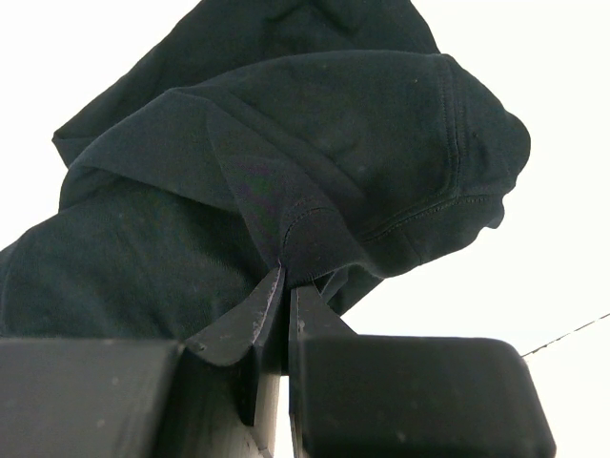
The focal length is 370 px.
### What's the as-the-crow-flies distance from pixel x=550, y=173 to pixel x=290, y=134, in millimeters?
roughly 268 millimeters

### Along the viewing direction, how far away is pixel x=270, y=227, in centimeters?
16.4 centimeters, roughly.

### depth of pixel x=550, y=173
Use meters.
Close to 0.341 meters.

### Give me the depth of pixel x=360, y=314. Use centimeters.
It's roughly 33.5 centimeters from the lens.

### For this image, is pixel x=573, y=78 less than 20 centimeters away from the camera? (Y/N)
N

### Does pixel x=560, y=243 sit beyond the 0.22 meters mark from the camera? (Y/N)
Y

